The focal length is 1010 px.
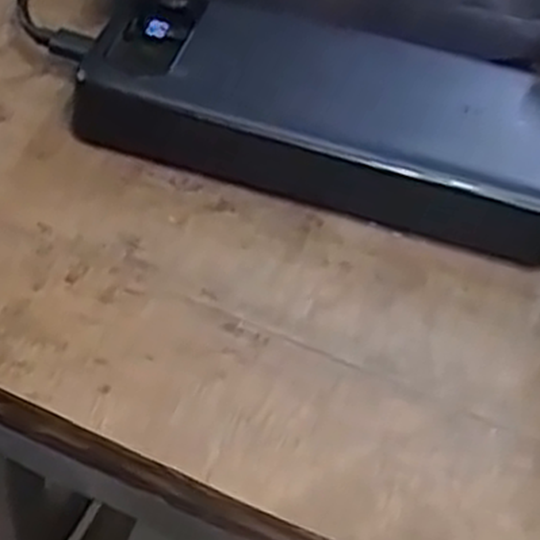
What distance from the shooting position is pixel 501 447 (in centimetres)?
26.3

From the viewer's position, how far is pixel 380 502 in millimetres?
242

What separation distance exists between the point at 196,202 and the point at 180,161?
0.64 inches

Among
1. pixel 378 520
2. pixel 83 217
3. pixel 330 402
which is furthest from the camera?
pixel 83 217

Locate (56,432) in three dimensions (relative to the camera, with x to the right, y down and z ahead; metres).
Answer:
(-0.053, 0.040, 0.245)

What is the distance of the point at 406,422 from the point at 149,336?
2.76 inches

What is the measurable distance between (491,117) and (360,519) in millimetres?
146

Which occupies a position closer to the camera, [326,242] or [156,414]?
[156,414]

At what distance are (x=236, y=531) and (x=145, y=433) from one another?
0.106ft

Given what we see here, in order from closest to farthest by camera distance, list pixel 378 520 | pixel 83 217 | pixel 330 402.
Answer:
pixel 378 520
pixel 330 402
pixel 83 217

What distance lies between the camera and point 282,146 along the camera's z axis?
305 mm

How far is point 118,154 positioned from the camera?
1.036 ft

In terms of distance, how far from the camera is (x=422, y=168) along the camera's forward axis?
1.000ft

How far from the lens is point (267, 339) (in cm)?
27.3

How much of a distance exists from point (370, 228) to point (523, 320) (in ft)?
0.170

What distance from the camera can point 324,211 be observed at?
1.037ft

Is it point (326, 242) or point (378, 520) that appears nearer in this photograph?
point (378, 520)

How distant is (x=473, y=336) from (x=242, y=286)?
0.065 metres

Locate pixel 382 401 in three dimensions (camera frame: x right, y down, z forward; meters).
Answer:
(0.029, 0.034, 0.266)

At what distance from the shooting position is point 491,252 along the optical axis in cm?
31.5

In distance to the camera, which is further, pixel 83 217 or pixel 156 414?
pixel 83 217

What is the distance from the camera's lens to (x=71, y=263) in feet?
0.913

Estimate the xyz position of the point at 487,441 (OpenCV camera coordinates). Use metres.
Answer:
(0.055, 0.044, 0.264)
